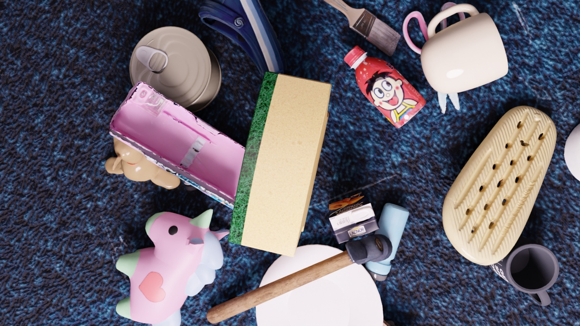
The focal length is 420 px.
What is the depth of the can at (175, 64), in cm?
66.4
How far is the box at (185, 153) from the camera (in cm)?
59.9
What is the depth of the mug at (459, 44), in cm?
59.7
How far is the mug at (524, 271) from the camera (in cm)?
62.2
